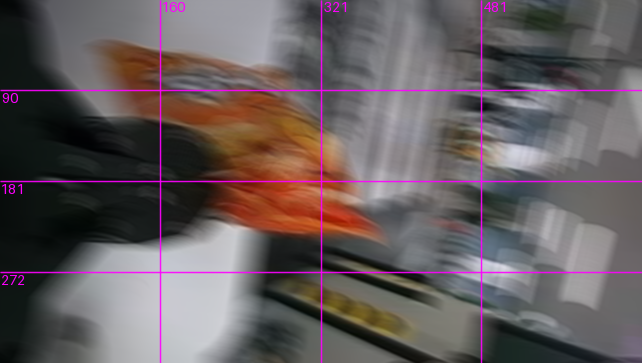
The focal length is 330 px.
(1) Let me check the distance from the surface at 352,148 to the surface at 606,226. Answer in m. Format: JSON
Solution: {"value_m": 4.45}
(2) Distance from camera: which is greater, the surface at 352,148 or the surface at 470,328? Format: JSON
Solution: {"value": "surface at 352,148"}
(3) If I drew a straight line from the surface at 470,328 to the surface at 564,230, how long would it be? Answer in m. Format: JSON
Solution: {"value_m": 6.22}
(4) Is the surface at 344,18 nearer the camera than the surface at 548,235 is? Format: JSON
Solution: {"value": true}
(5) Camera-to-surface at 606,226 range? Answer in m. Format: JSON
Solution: {"value_m": 4.75}
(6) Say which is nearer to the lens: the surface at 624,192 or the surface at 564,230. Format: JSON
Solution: {"value": "surface at 624,192"}
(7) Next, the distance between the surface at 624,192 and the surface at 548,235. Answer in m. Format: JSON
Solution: {"value_m": 4.17}
